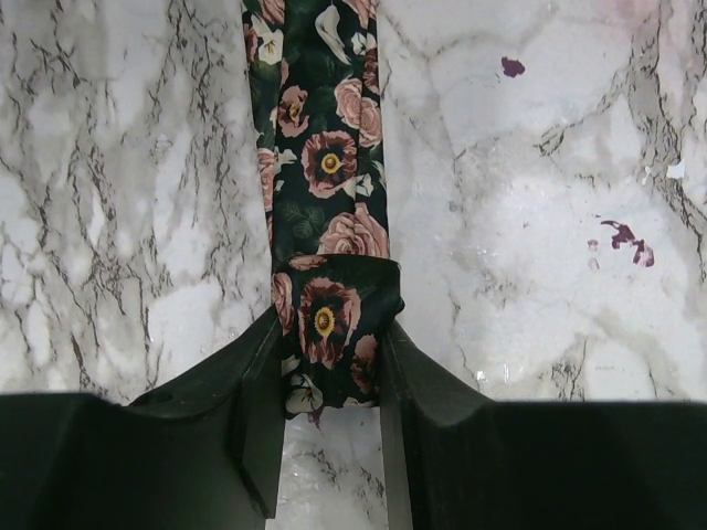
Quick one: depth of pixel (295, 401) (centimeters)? 12.3
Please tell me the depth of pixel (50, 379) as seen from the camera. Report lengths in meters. 0.165
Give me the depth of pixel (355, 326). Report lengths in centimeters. 11.5
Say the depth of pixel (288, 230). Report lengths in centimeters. 15.4
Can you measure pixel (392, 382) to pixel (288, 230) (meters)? 0.079
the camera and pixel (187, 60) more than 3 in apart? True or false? true
